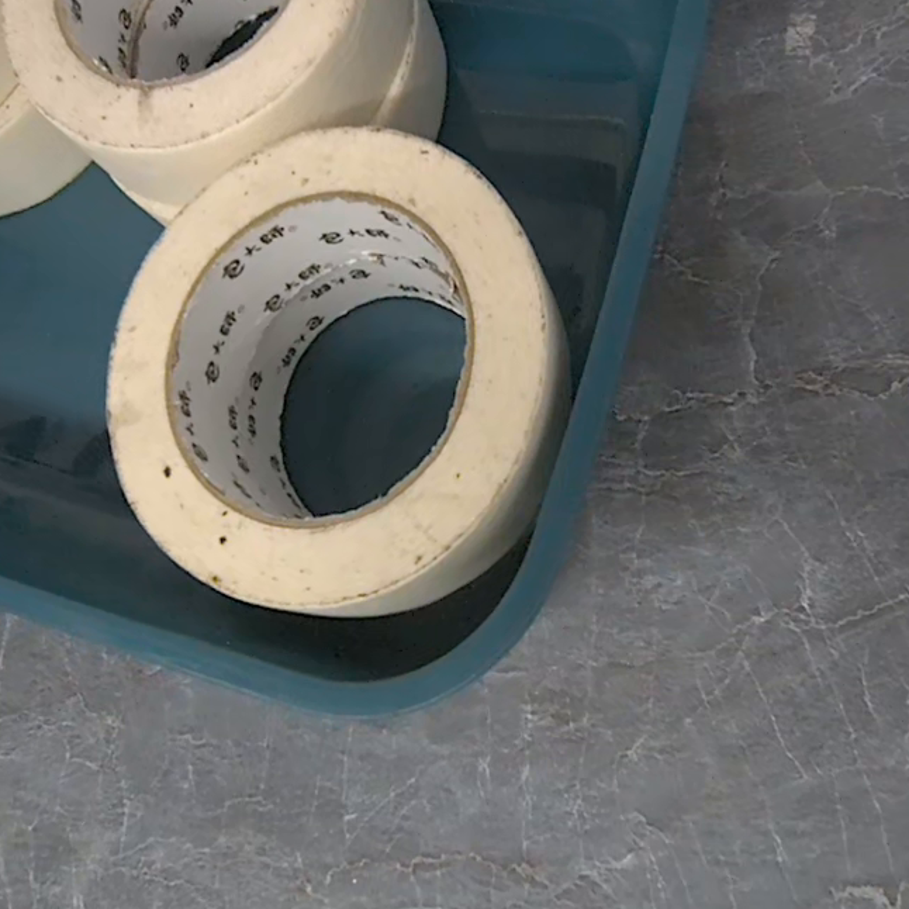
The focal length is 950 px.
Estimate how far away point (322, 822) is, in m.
0.28
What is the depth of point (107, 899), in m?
0.30
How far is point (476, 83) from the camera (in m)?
0.32
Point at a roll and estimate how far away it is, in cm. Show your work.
Location: (355, 218)
Opposite edges: (338, 130), (338, 615)
Apparent size = 615 - 130 = 485 px
True size: about 11.5 cm
Distance from the camera = focal length * true size / apparent size = 950 * 11.5 / 485 = 22.5 cm
